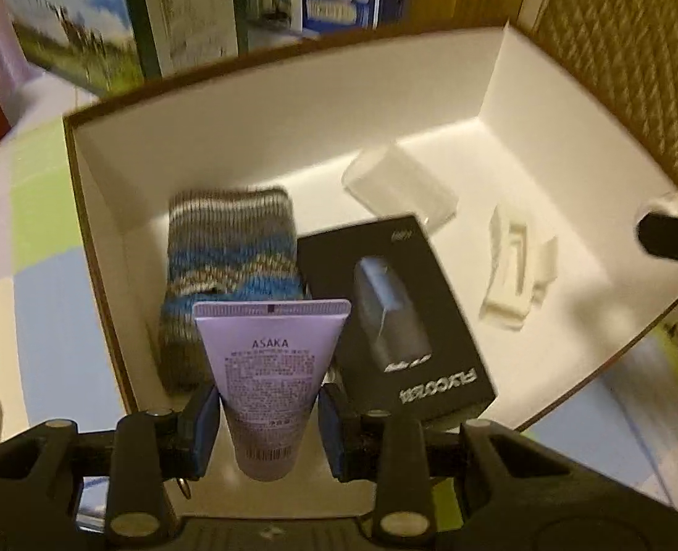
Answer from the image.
Prompt: Which sits further from the lens, the spot at (401, 505) or the spot at (179, 151)?
Response: the spot at (179, 151)

Prompt: Depth estimate for the spot at (434, 0), please. Report lengths in mm.
Response: 650 mm

Prompt: Check: the spot at (31, 318) nearer than 700 mm to camera? Return a boolean.
Response: true

Prompt: the spot at (482, 126) or the spot at (234, 202) nearer to camera
Response: the spot at (234, 202)

